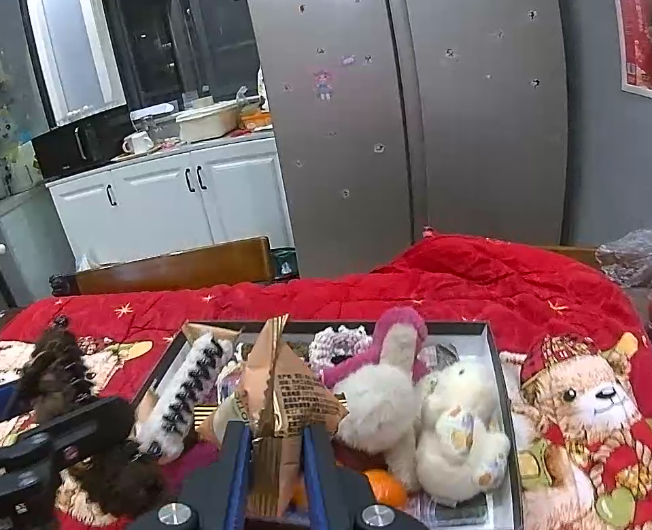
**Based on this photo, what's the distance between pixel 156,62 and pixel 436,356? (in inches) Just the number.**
89.0

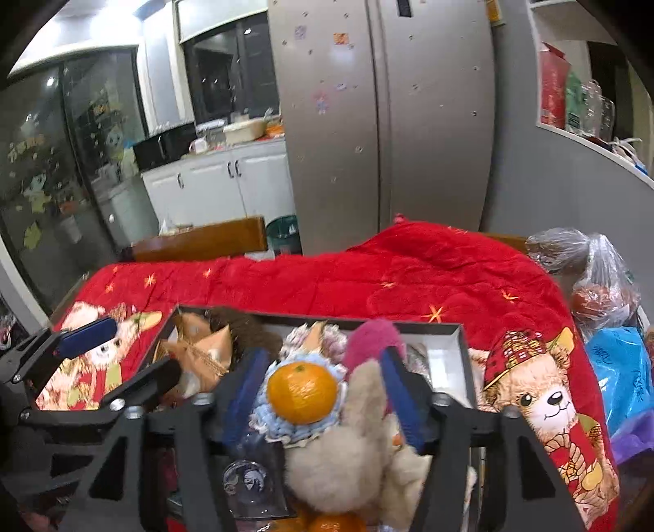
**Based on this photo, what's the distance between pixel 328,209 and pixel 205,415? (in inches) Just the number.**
44.2

